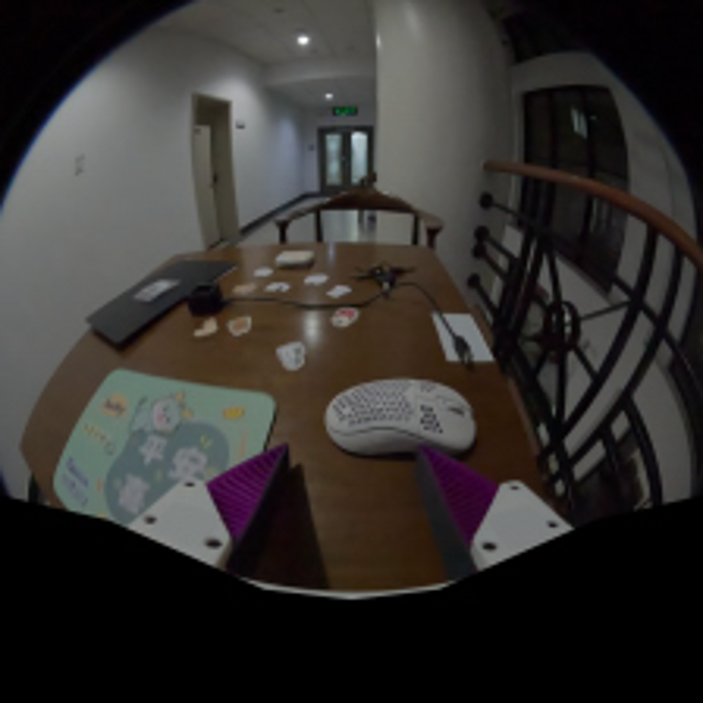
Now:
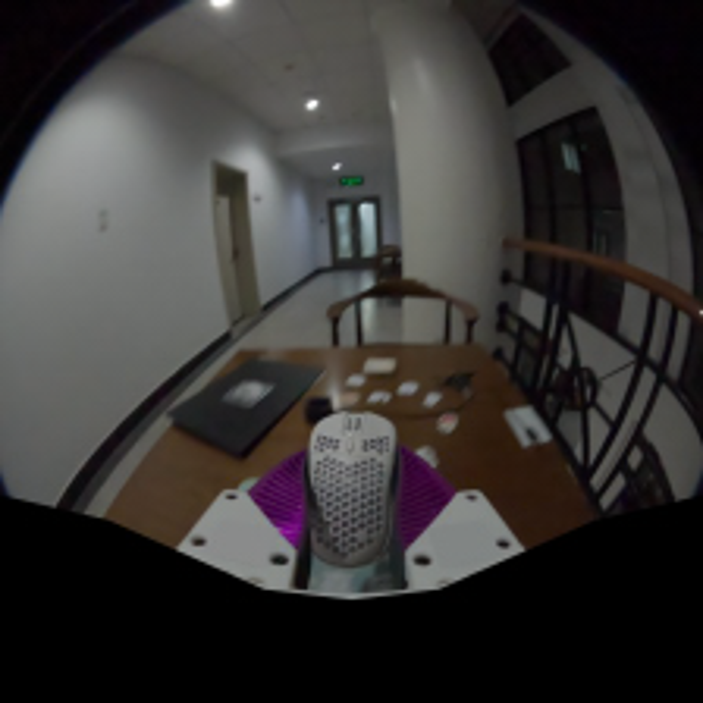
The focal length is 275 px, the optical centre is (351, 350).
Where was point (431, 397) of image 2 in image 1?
[339, 288]
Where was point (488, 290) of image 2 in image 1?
[466, 213]
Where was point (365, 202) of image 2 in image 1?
[358, 132]
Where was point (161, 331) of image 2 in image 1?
[132, 257]
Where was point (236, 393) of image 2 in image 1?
[146, 290]
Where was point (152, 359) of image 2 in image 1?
[122, 286]
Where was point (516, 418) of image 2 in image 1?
[444, 324]
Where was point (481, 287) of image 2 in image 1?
[458, 208]
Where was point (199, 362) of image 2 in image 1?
hidden
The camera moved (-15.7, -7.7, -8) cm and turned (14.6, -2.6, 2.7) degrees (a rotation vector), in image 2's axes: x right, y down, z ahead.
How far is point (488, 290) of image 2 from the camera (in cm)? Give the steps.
Same point in image 1: (466, 213)
Lens distortion: too large to triangulate
Estimated depth: about 142.1 cm
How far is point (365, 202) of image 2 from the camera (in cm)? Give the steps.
Same point in image 1: (358, 132)
Lens distortion: too large to triangulate
Estimated depth: about 617.7 cm
